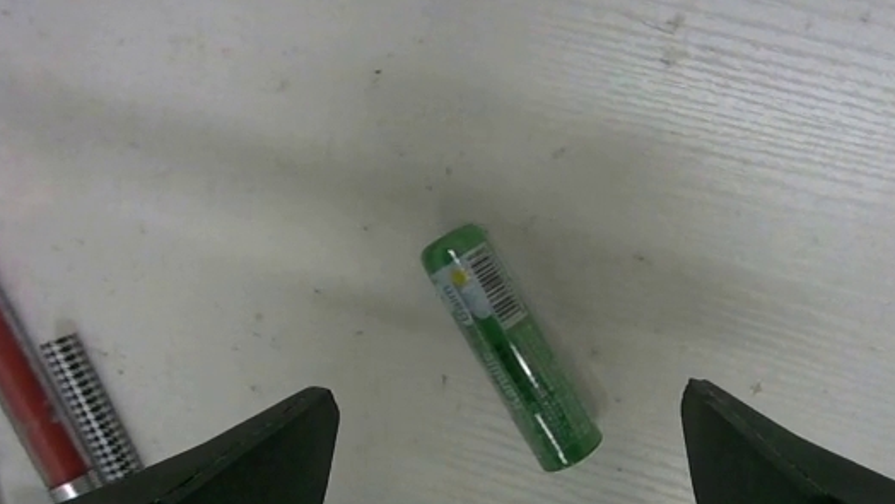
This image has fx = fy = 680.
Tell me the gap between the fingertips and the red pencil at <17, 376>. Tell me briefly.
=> About 16.4 cm.
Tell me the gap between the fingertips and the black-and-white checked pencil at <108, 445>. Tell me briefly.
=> About 14.6 cm.
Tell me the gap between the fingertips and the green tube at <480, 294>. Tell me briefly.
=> About 3.2 cm.
